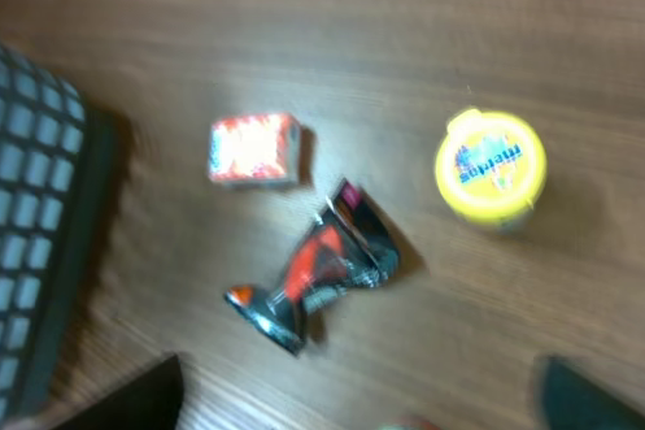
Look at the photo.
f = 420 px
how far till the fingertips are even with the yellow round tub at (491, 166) 13.7cm
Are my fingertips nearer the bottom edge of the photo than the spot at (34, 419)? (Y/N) N
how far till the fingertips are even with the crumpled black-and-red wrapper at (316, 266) 19.3cm
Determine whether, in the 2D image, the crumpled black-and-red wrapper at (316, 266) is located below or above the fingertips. above
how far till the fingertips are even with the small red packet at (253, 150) 25.6cm
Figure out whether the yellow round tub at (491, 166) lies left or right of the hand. right
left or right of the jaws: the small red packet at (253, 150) left
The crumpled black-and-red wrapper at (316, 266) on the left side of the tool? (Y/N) Y
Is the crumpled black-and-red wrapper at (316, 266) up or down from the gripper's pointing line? down
